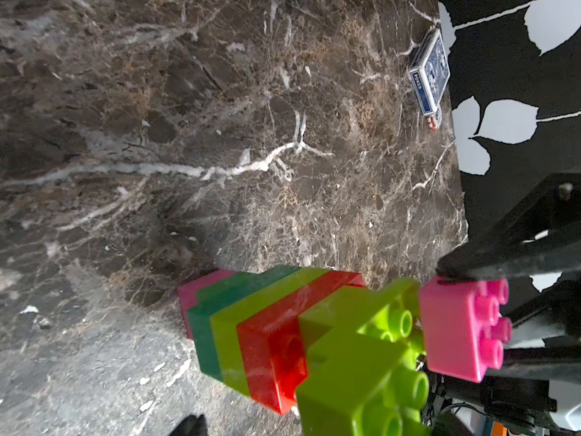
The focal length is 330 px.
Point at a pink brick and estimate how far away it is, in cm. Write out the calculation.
Location: (465, 328)
Edge pixels: (465, 282), (465, 379)
Size in the image = 379 − 282 = 97 px
Actual size ≈ 3.4 cm
Depth = focal length × actual size ÷ size in the image = 330 × 3.4 ÷ 97 = 11.6 cm
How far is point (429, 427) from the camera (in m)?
0.095
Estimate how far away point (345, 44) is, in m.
0.321
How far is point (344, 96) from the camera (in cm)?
32.0
